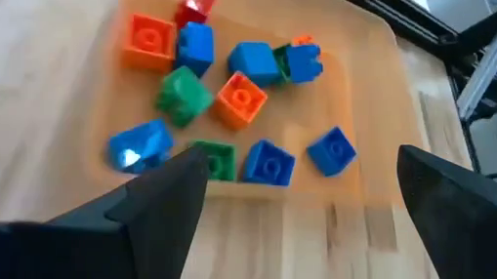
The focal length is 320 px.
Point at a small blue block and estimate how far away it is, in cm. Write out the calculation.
Pixel: (331, 152)
Edges: (316, 165), (348, 141)
Apparent size = √((348 − 316)² + (165 − 141)²) = 40 px
Actual size ≈ 3.5 cm
Depth = focal length × actual size / apparent size = 320 × 3.5 / 40 = 28.0 cm
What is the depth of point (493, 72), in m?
0.476
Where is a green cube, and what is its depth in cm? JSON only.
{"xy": [279, 51], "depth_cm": 29.0}
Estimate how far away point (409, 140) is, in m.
0.284
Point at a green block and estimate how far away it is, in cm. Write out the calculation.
Pixel: (184, 98)
Edges: (164, 77), (196, 115)
Apparent size = √((196 − 164)² + (115 − 77)²) = 50 px
Actual size ≈ 3.3 cm
Depth = focal length × actual size / apparent size = 320 × 3.3 / 50 = 21.1 cm
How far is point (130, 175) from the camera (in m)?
0.200
